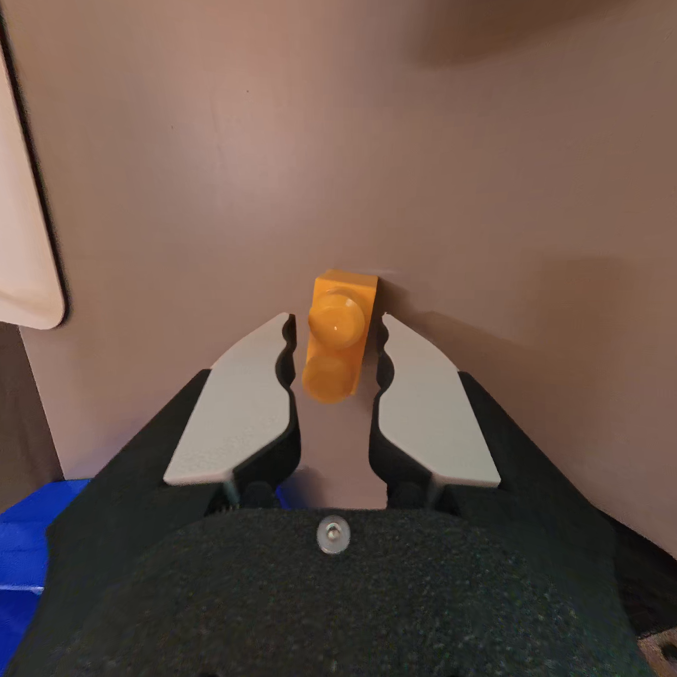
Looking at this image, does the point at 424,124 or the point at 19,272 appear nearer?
the point at 424,124

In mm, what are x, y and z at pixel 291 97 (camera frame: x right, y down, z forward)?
(-24, -126, 148)

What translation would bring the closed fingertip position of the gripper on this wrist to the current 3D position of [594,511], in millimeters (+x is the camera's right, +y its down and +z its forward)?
(181, 131, 56)

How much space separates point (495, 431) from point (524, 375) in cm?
13.6

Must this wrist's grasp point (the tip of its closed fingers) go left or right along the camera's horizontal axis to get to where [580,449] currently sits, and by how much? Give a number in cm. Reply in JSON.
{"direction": "right", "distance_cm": 16.7}

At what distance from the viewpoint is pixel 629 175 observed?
138 mm

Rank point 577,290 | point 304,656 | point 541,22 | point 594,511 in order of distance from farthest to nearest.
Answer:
1. point 594,511
2. point 577,290
3. point 541,22
4. point 304,656

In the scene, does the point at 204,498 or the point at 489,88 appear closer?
the point at 204,498

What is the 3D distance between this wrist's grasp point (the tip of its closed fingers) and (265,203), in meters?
0.087

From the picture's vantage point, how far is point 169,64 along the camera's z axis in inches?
5.96

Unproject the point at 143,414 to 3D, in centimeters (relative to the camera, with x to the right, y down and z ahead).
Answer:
(-17.1, 6.7, 25.0)

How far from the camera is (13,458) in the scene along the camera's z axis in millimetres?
303

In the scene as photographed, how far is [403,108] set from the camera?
0.143m

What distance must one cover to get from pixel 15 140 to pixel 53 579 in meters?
0.255

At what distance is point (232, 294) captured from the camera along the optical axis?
0.195 metres

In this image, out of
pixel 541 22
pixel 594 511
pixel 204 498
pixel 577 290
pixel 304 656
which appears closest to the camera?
pixel 304 656

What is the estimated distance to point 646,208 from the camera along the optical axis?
14.2 centimetres

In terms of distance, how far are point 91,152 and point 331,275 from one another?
0.170 metres

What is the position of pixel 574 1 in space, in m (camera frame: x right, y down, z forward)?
(0.100, -0.142, 0.120)

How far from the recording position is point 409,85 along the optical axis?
139mm

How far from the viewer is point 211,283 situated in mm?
195

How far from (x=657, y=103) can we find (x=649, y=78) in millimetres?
12

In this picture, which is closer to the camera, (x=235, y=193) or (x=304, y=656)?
(x=304, y=656)

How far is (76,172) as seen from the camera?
0.181 m

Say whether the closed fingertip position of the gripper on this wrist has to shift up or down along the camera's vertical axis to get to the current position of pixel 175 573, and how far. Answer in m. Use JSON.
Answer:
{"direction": "down", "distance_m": 0.046}

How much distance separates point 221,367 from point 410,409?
0.060m

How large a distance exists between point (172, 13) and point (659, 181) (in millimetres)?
254
